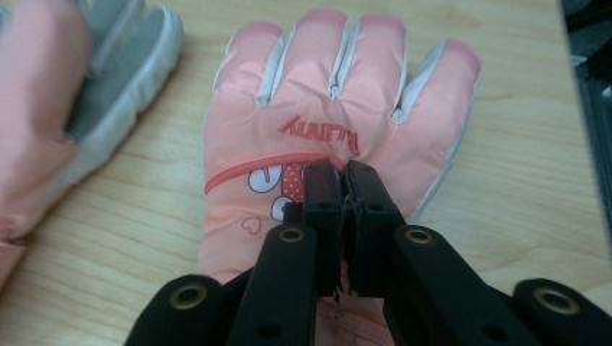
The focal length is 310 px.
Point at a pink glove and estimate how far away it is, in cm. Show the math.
Location: (315, 100)
Endpoints: (203, 143), (453, 152)
Size in the image = √((453 − 203)² + (152 − 143)²) = 250 px
Actual size ≈ 10.7 cm
Distance from the camera = focal length × actual size / size in the image = 310 × 10.7 / 250 = 13.3 cm
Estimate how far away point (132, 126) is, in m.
0.17
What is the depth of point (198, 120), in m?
0.18
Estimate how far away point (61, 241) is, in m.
0.14
